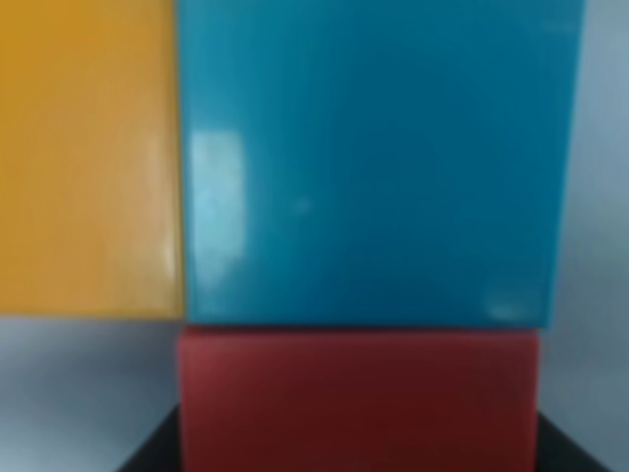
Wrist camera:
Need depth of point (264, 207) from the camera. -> Point (264, 207) sits about 3.0 inches away.
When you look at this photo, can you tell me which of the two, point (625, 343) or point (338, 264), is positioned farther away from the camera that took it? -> I'd go with point (625, 343).
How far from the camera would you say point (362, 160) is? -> Approximately 3.0 inches.
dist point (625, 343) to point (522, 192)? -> I'd say 2.2 inches.
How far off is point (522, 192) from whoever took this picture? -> I'd estimate 3.0 inches.
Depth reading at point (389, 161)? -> 3.0 inches or so.
